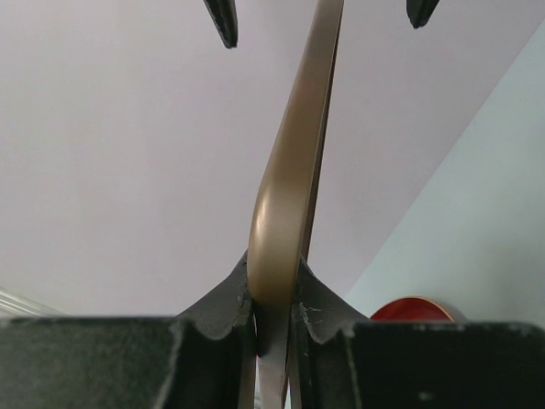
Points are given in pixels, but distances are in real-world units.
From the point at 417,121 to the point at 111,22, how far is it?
0.511 m

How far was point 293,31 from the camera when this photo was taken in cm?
55.2

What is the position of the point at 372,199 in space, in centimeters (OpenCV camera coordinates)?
(18.3, -0.9, 65.1)

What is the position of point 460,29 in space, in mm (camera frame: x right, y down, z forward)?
(285, -265, 540)

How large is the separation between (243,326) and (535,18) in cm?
67.7

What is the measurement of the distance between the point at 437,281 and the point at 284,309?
45.7 centimetres

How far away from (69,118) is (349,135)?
481 mm

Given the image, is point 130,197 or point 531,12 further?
point 130,197

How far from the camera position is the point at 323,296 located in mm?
91

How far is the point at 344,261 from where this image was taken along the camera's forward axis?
704 millimetres

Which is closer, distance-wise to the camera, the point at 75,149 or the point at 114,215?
the point at 75,149

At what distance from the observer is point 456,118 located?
589mm

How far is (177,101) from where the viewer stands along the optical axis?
599 mm

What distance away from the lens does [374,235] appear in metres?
0.678

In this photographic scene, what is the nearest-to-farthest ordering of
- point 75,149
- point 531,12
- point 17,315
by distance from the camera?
point 531,12, point 75,149, point 17,315

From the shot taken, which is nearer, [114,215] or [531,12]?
[531,12]

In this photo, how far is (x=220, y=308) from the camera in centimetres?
8.4

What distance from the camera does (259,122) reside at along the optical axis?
60.7 cm

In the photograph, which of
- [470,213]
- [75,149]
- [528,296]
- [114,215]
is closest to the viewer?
[528,296]

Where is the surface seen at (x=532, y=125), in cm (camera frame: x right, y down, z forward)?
(32.8, -10.0, 44.4)

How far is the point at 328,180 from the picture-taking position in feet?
2.103

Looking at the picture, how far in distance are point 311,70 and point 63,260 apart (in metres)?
0.778

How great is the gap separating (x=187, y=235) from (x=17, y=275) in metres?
0.389
